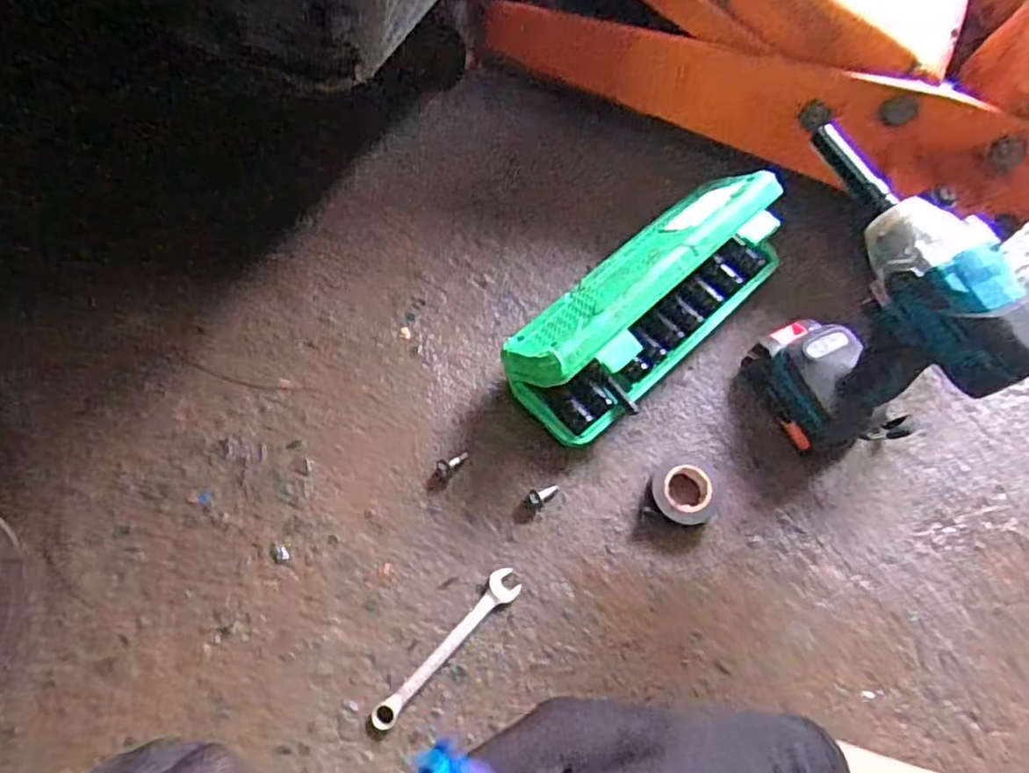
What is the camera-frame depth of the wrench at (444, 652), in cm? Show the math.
Edge pixels: (514, 572), (374, 732)
Real size across the view ~ 16.6 cm
Size in pixels = sqrt((514 - 374)**2 + (732 - 572)**2) = 213 px
Focal length ~ 660 px
Distance = focal length * real size / size in pixels = 660 * 16.6 / 213 = 51.4 cm
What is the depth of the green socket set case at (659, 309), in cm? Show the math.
Edge pixels: (519, 403), (783, 188)
Real size across the view ~ 30.1 cm
Size in pixels = sqrt((783 - 519)**2 + (403 - 188)**2) = 340 px
Distance = focal length * real size / size in pixels = 660 * 30.1 / 340 = 58.4 cm
